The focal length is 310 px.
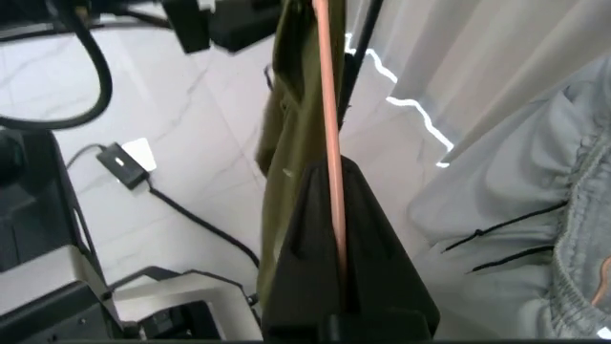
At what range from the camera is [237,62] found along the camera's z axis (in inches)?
64.01

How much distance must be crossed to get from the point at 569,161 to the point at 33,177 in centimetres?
68.6

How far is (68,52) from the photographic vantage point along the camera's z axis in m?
1.522

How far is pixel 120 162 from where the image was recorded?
126.8 cm

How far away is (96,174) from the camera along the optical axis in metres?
1.276

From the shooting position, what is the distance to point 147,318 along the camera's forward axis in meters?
0.821

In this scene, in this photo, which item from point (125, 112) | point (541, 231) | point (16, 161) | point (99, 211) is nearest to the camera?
point (541, 231)

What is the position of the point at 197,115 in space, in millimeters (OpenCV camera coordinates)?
(-512, -270, 1461)

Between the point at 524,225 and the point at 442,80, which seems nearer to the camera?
the point at 524,225

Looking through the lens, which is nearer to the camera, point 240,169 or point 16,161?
point 16,161

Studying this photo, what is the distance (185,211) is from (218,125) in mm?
434

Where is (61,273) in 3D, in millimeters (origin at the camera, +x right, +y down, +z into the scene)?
(-302, 126, 376)

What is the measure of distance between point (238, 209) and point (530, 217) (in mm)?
1055

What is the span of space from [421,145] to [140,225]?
128.3 cm

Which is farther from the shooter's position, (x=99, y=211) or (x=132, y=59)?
(x=132, y=59)

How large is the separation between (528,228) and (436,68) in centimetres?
120.2

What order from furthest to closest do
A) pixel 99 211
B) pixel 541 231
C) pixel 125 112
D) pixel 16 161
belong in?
pixel 125 112 → pixel 99 211 → pixel 16 161 → pixel 541 231

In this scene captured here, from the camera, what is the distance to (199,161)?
4.434 feet

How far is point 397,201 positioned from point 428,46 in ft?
2.193

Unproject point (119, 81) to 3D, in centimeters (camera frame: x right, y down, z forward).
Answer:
(-91.5, -44.5, 150.6)

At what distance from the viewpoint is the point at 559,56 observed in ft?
2.916

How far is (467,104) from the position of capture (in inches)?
51.31

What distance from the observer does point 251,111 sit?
149.3 centimetres
